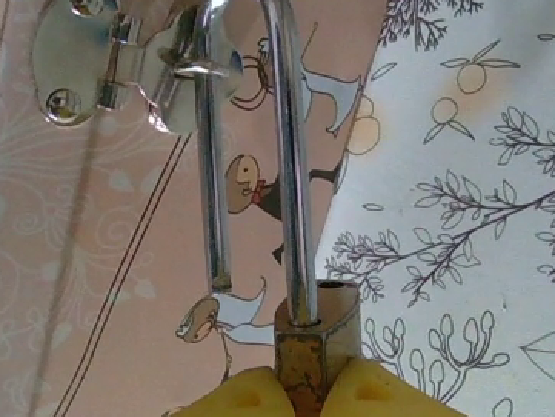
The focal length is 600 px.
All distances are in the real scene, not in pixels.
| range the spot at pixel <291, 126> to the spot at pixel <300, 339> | 3.1 centimetres. |
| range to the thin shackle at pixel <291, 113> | 8.9 centimetres. |
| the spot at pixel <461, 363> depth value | 12.7 centimetres. |
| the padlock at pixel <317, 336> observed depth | 8.9 centimetres. |
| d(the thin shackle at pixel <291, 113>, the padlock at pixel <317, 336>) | 3.3 centimetres. |
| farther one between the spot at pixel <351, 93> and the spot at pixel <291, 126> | The spot at pixel <351, 93>. |
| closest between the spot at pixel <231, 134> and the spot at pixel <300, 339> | The spot at pixel <300, 339>. |
